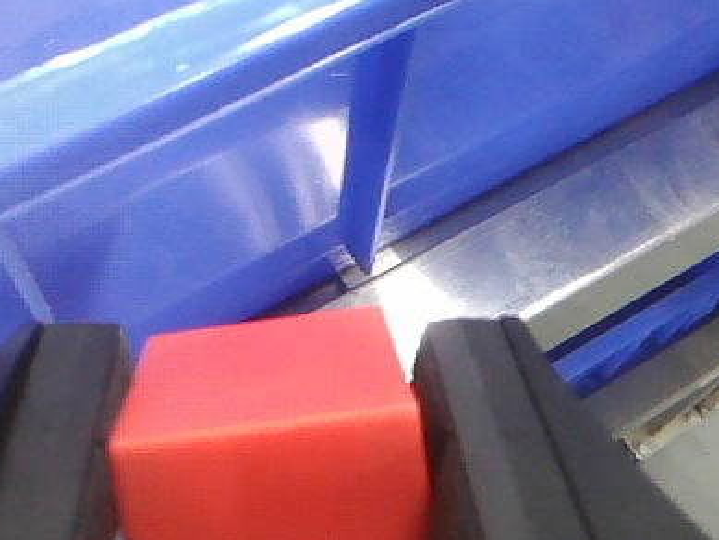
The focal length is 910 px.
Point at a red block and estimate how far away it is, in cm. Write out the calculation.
Location: (268, 466)
Edge pixels: (117, 498), (426, 468)
Apparent size = √((426 − 117)² + (498 − 468)²) = 310 px
Actual size ≈ 3.5 cm
Distance from the camera = focal length × actual size / apparent size = 910 × 3.5 / 310 = 10.3 cm
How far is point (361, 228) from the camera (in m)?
0.283
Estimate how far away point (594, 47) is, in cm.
27.8
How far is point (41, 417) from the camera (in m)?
0.100
